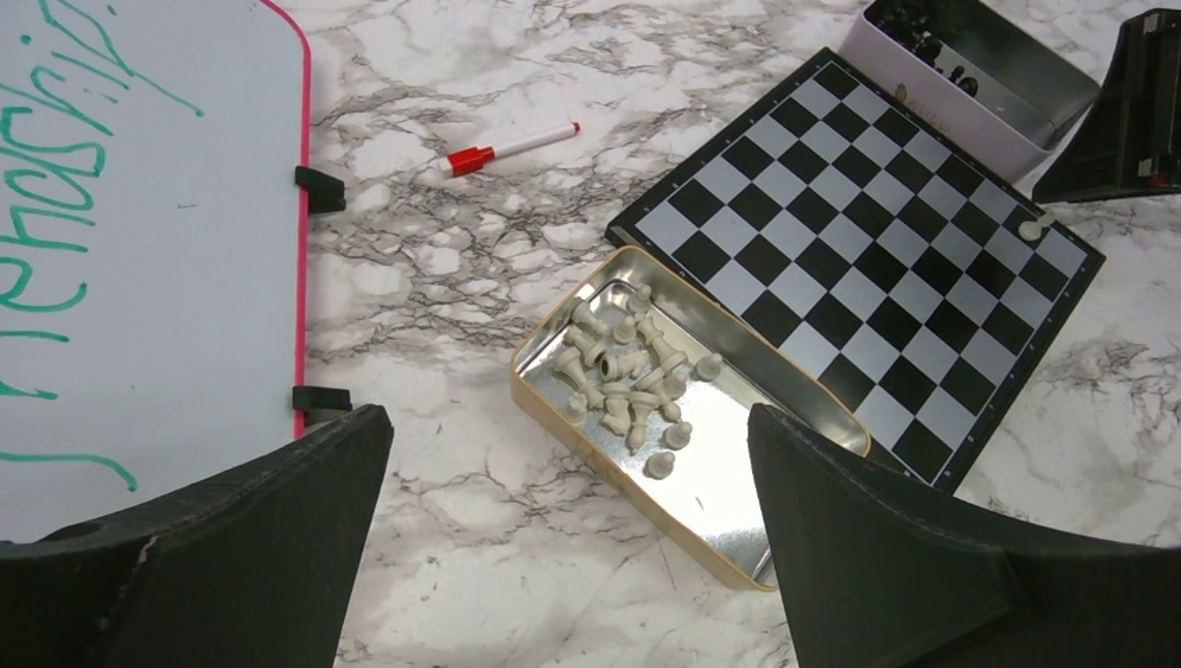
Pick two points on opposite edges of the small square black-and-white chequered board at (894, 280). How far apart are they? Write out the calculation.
Physical size ≈ 28.2 cm
Edge pixels: (710, 141), (1026, 379)
Size in the image = √((1026 − 710)² + (379 − 141)²) = 396 px
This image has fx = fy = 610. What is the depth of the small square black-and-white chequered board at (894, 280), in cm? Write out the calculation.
Depth = focal length × physical size / size in the image = 610 × 28.2 / 396 = 43.4 cm
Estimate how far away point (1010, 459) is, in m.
0.408
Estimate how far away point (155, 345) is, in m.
0.281
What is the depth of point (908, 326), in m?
0.419
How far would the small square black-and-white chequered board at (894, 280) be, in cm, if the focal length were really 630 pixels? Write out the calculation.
Depth = focal length × physical size / size in the image = 630 × 28.2 / 396 = 44.9 cm
